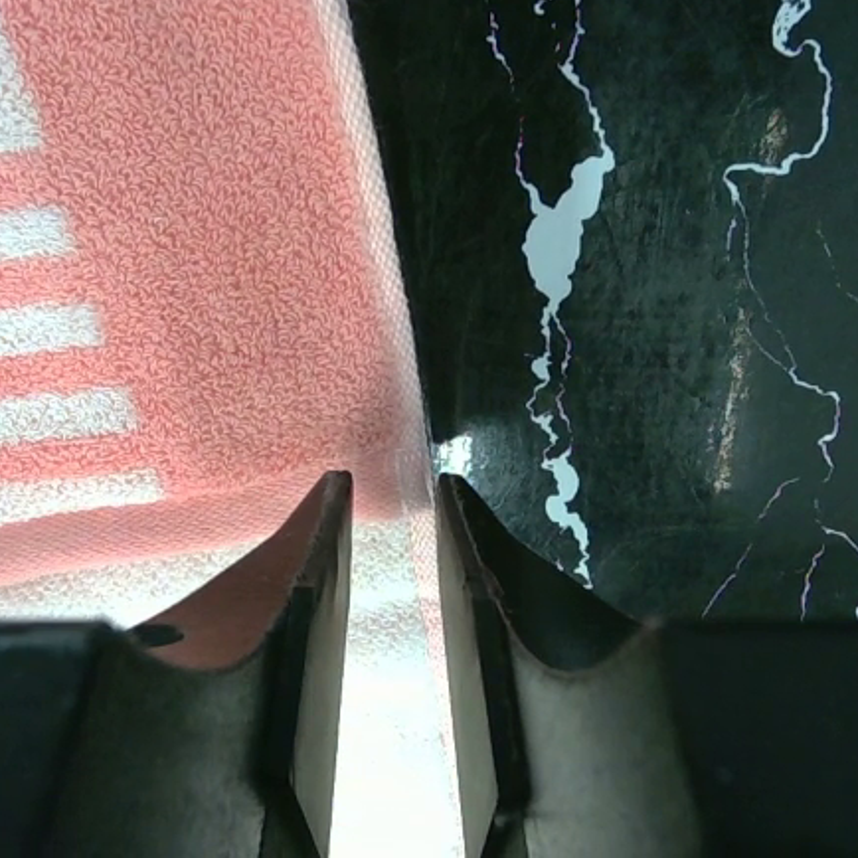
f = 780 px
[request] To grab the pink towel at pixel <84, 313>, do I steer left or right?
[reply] left
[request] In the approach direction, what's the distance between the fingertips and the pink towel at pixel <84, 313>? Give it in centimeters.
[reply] 2.0
